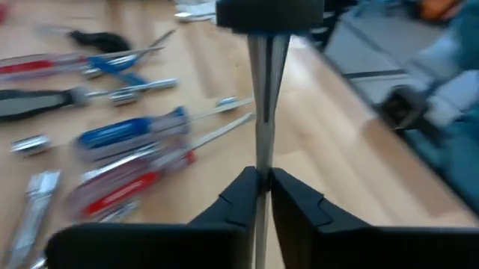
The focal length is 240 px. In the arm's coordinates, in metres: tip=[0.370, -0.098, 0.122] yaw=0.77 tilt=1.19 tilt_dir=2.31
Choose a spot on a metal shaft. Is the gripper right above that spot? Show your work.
Metal shaft: at (266, 47)
Where the gripper would land: (264, 179)
Gap right in the image ≈ -0.007 m
Gap up in the image ≈ 0.006 m
Image right, in the arm's axes = (cos(yaw), sin(yaw)) = (cos(0.77), sin(0.77)) = (0.718, 0.696)
Image up, in the arm's axes = (-sin(yaw), cos(yaw)) = (-0.696, 0.718)
Move = gap right × image right + gap up × image up = -0.007 × (0.718, 0.696) + 0.006 × (-0.696, 0.718) = (-0.009, -0.001) m
Target = tip + move = (0.370, -0.098) + (-0.009, -0.001) = (0.361, -0.099) m
Length of the move = √((-0.009)² + (-0.001)²) = 0.009 m
Lined up (within 0.02 m)? 0.009 < 0.02, so yes
